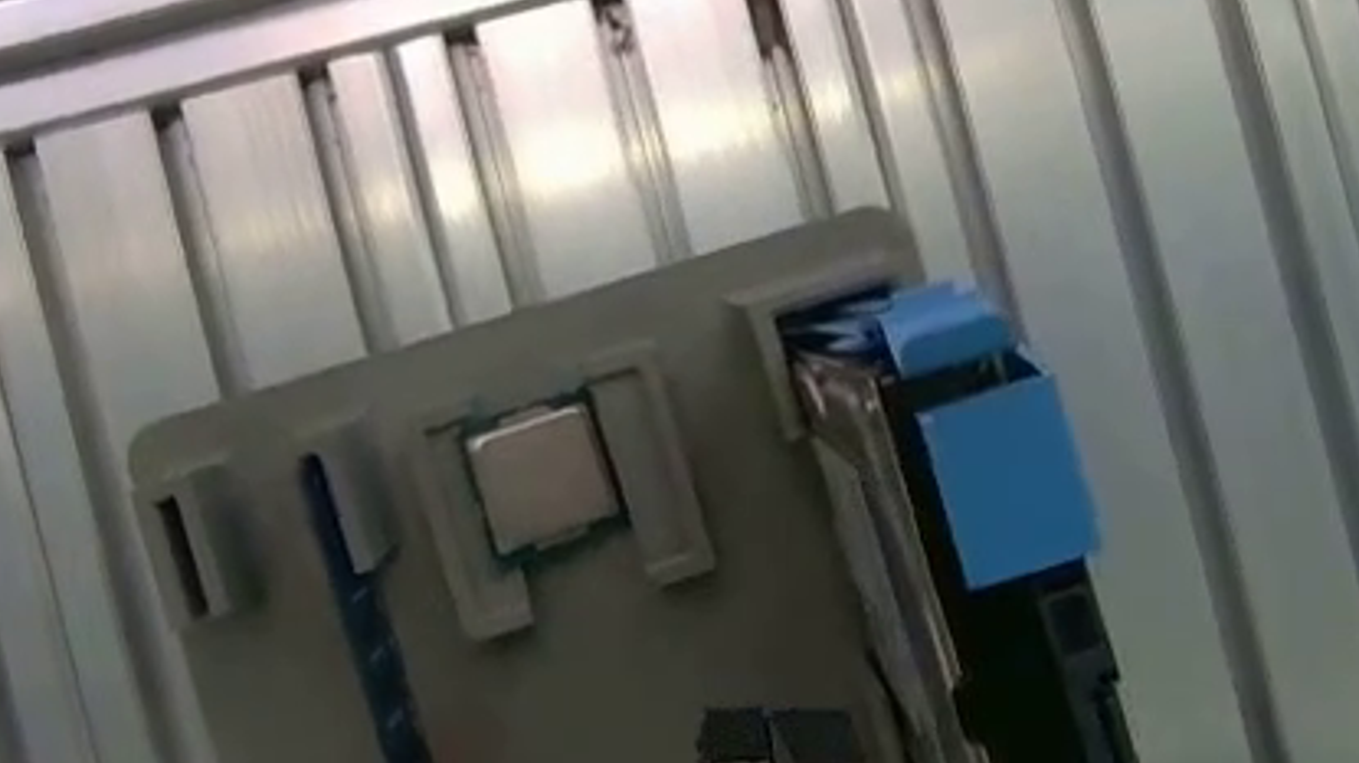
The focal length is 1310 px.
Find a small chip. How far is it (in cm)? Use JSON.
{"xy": [538, 483], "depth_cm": 32.1}
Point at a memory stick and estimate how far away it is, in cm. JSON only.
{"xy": [374, 653], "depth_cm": 31.5}
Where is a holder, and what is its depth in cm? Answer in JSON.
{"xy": [728, 329], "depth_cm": 33.2}
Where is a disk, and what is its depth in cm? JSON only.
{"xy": [931, 512], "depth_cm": 18.6}
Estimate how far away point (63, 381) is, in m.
0.340
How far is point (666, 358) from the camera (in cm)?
33.1
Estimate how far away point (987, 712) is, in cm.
18.6
